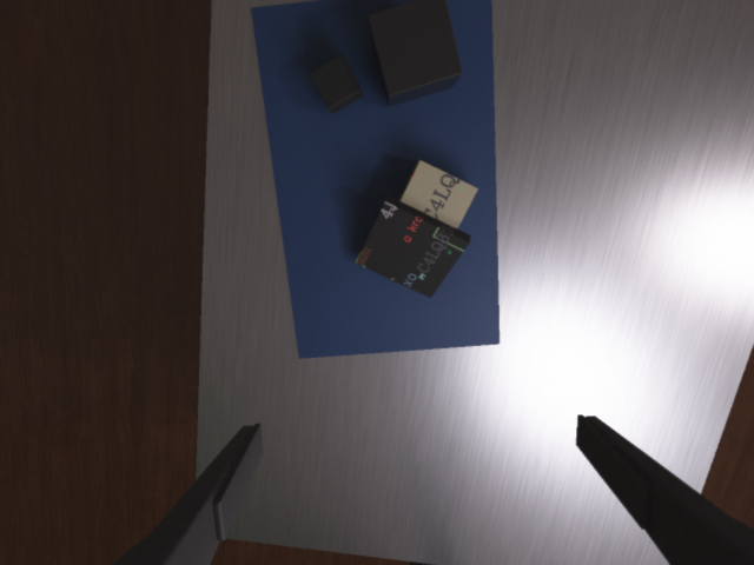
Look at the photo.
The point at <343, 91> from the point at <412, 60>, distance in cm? 6.2
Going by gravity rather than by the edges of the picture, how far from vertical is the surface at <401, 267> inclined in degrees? 63
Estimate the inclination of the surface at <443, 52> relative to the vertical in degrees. 90
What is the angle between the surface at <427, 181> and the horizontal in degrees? 0
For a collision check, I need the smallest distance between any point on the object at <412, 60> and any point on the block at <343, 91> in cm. 1.8
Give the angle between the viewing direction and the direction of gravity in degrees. 14
